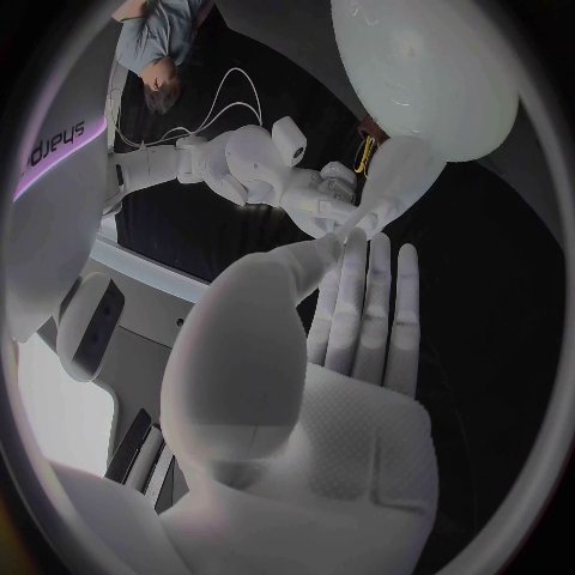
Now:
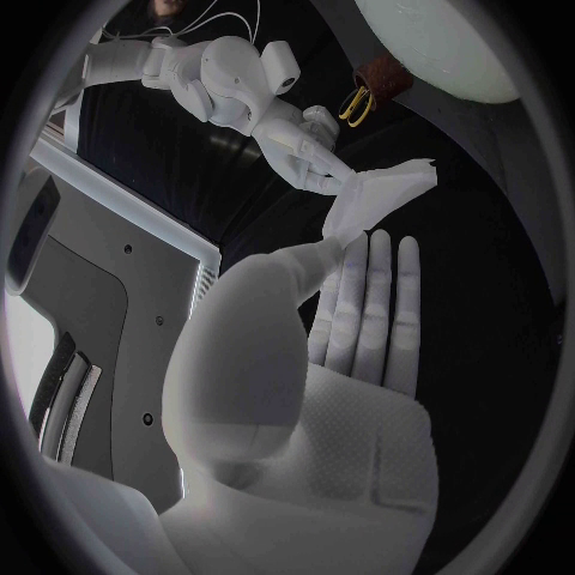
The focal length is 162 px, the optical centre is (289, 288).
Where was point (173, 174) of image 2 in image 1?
[211, 250]
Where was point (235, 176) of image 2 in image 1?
[269, 240]
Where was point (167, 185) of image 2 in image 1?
[207, 260]
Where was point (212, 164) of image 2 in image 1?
[246, 234]
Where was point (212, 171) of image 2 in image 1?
[248, 241]
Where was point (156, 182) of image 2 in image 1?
[197, 260]
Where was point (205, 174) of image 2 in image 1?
[241, 244]
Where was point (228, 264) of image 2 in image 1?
hidden
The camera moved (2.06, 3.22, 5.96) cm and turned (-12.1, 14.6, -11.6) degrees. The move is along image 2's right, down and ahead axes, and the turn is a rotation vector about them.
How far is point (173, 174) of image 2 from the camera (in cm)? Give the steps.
Same point in image 1: (211, 250)
Lens distortion: too large to triangulate
Depth: about 91.2 cm
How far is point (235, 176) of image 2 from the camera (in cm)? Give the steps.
Same point in image 1: (269, 240)
Lens distortion: too large to triangulate
Depth: about 95.8 cm
